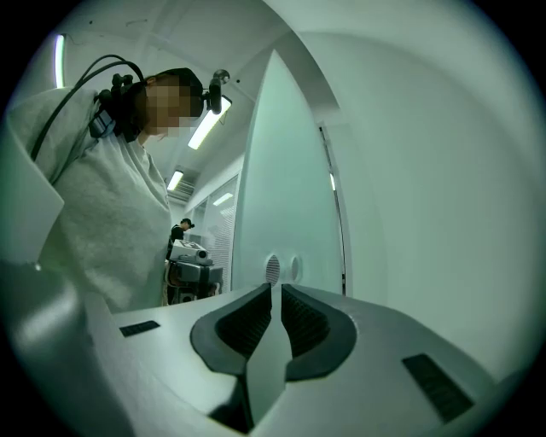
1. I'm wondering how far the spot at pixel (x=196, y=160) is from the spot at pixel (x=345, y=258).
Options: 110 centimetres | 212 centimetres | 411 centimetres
411 centimetres
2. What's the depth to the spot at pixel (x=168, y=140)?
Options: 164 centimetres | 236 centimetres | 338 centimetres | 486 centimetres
236 centimetres
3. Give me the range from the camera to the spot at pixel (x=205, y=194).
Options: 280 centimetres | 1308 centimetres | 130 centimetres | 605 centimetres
280 centimetres
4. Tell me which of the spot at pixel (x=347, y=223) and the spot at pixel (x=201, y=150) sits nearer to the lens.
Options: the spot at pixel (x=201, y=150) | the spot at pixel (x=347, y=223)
the spot at pixel (x=347, y=223)
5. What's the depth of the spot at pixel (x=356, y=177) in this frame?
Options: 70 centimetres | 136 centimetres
70 centimetres
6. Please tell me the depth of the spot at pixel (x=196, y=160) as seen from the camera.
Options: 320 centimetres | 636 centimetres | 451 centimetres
320 centimetres
